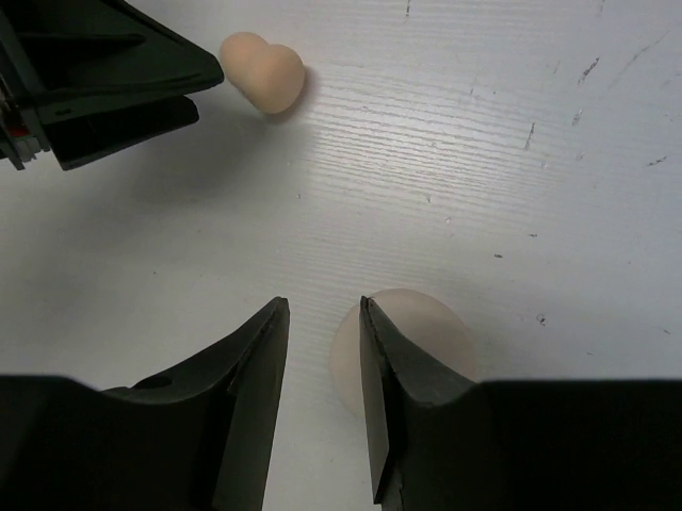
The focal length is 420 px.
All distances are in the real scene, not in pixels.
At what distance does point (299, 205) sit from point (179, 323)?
0.409 ft

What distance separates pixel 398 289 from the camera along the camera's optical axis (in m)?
0.258

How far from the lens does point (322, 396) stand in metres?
0.277

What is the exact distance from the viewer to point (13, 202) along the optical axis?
33.2 centimetres

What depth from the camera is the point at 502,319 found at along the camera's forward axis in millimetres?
243

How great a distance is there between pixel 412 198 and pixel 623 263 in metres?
0.120

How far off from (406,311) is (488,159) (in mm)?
100

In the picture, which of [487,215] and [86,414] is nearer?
[86,414]

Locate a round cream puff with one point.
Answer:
(426, 331)

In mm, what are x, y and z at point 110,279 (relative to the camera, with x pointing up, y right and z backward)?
(-13, -175, -313)

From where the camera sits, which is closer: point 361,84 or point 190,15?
point 361,84

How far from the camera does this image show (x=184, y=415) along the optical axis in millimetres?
53

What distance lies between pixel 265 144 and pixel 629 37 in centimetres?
21.2

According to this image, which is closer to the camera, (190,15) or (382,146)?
(382,146)

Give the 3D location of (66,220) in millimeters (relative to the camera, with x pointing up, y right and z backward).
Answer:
(32, -213, -320)

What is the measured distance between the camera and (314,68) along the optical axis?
0.260 meters

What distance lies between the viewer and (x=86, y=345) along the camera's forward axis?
1.065ft

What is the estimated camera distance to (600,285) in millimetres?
229
